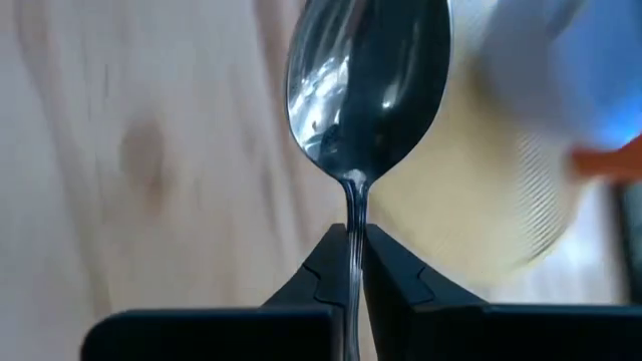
### Work out how far the surface at (473,145) is from the shiny silver metal spoon @ (366,85).
approx. 17.6 cm

### I want to know how far the shiny silver metal spoon @ (366,85) is from the camera.
approx. 10.3 cm

### How far does the surface at (115,300) lie from the point of view of this shot?
approx. 13.4 cm

### Give an estimate of the distance between the surface at (564,273) and the surface at (462,199).
approx. 16.4 cm

### Camera distance of the surface at (460,334)?
approx. 4.0 cm

